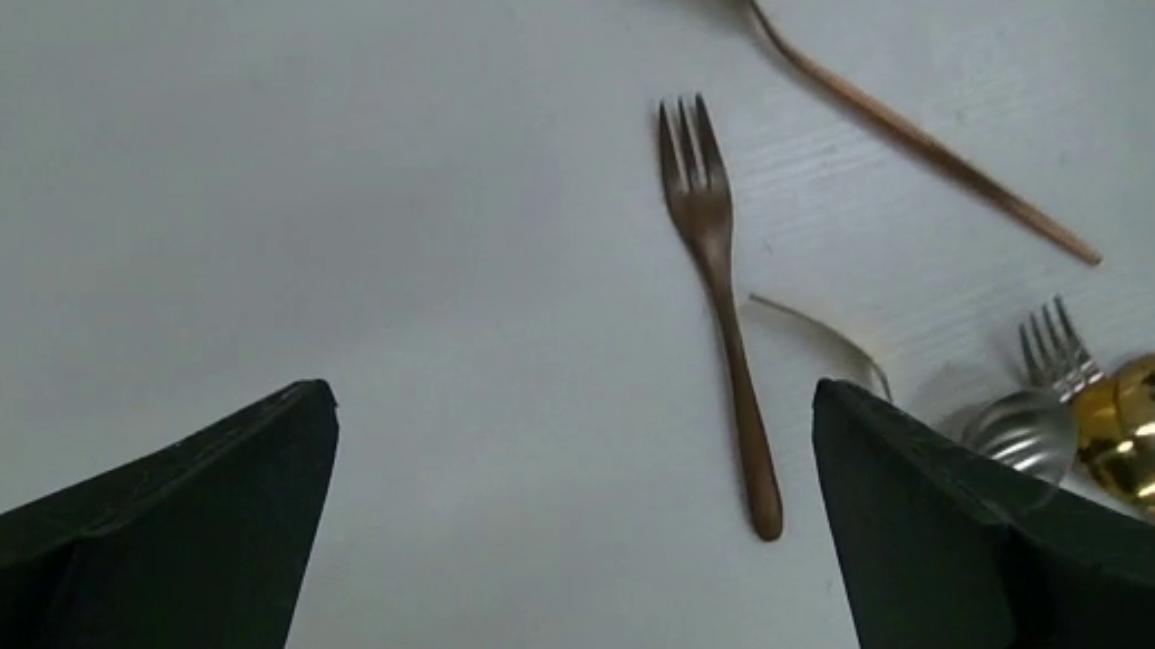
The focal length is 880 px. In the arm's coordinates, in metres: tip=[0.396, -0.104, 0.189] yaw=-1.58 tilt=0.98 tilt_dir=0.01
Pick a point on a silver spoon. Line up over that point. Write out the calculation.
Silver spoon: at (1024, 431)
Spot straight below the gripper: (597, 393)
Error right in the image ~ 0.149 m
Error up in the image ~ -0.015 m
Image right, in the arm's axes = (cos(yaw), sin(yaw)) = (cos(-1.58), sin(-1.58)) = (-0.009, -1.000)
Image up, in the arm's axes = (-sin(yaw), cos(yaw)) = (1.000, -0.009)
Move = error right * image right + error up * image up = 0.149 * (-0.009, -1.000) + (-0.015) * (1.000, -0.009) = (-0.016, -0.149) m
New position = tip + move = (0.396, -0.104) + (-0.016, -0.149) = (0.380, -0.253) m
Length of the move = sqrt((-0.016)**2 + (-0.149)**2) = 0.150 m
Lined up already (within 0.02 m)? 0.150 >= 0.02, so no
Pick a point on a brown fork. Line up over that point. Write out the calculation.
Brown fork: at (692, 168)
Spot straight below the gripper: (597, 393)
Error right in the image ~ 0.036 m
Error up in the image ~ 0.082 m
Image right, in the arm's axes = (cos(yaw), sin(yaw)) = (cos(-1.58), sin(-1.58)) = (-0.009, -1.000)
Image up, in the arm's axes = (-sin(yaw), cos(yaw)) = (1.000, -0.009)
Move = error right * image right + error up * image up = 0.036 * (-0.009, -1.000) + 0.082 * (1.000, -0.009) = (0.082, -0.037) m
New position = tip + move = (0.396, -0.104) + (0.082, -0.037) = (0.478, -0.141) m
Length of the move = sqrt(0.082**2 + (-0.037)**2) = 0.090 m
Lined up already (within 0.02 m)? 0.090 >= 0.02, so no
